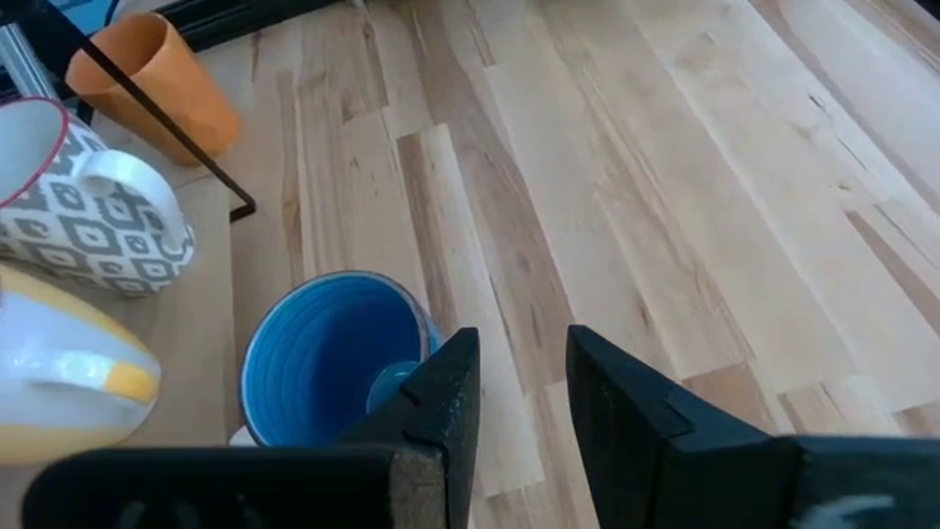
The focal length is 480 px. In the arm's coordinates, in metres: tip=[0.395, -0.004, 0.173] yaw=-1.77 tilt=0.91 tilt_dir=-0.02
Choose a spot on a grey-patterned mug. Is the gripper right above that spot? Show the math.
Grey-patterned mug: at (74, 206)
Spot straight below the gripper: (571, 460)
Gap right in the image ≈ -0.226 m
Gap up in the image ≈ 0.103 m
Image right, in the arm's axes = (cos(yaw), sin(yaw)) = (cos(-1.77), sin(-1.77)) = (-0.198, -0.980)
Image up, in the arm's axes = (-sin(yaw), cos(yaw)) = (0.980, -0.198)
Move = gap right × image right + gap up × image up = -0.226 × (-0.198, -0.980) + 0.103 × (0.980, -0.198) = (0.146, 0.201) m
New position = tip + move = (0.395, -0.004) + (0.146, 0.201) = (0.541, 0.197) m
Distance to move = √(0.146² + 0.201²) = 0.248 m
Lined up (within 0.02 m)? 0.248 ≥ 0.02, so no
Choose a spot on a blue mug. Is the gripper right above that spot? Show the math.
Blue mug: at (331, 353)
Spot straight below the gripper: (571, 460)
Gap right in the image ≈ -0.120 m
Gap up in the image ≈ 0.049 m
Image right, in the arm's axes = (cos(yaw), sin(yaw)) = (cos(-1.77), sin(-1.77)) = (-0.198, -0.980)
Image up, in the arm's axes = (-sin(yaw), cos(yaw)) = (0.980, -0.198)
Move = gap right × image right + gap up × image up = -0.120 × (-0.198, -0.980) + 0.049 × (0.980, -0.198) = (0.072, 0.108) m
New position = tip + move = (0.395, -0.004) + (0.072, 0.108) = (0.467, 0.104) m
Distance to move = √(0.072² + 0.108²) = 0.130 m
Lined up (within 0.02 m)? 0.130 ≥ 0.02, so no
